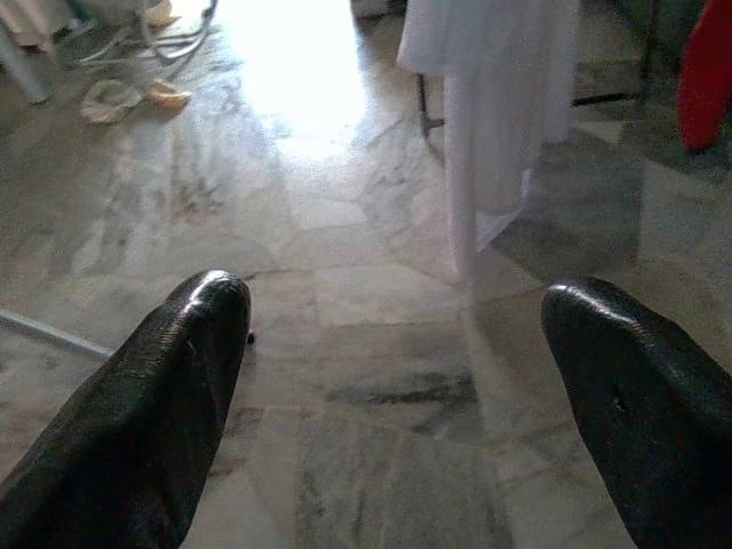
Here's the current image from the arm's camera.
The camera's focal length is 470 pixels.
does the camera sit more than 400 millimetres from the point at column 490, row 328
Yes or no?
Yes.
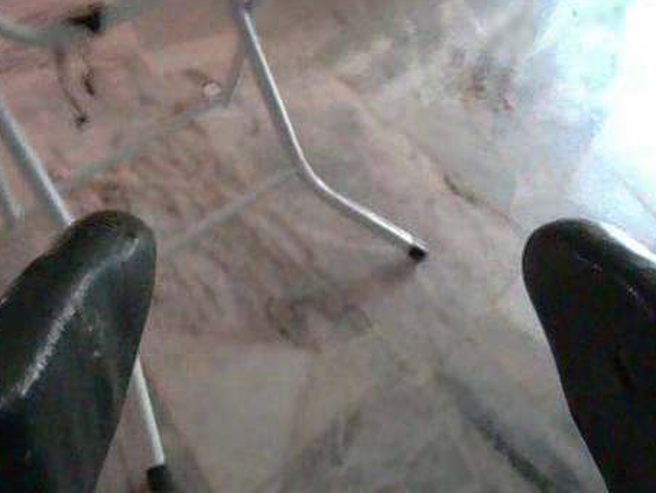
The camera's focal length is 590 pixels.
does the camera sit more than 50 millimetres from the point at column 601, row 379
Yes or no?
Yes.
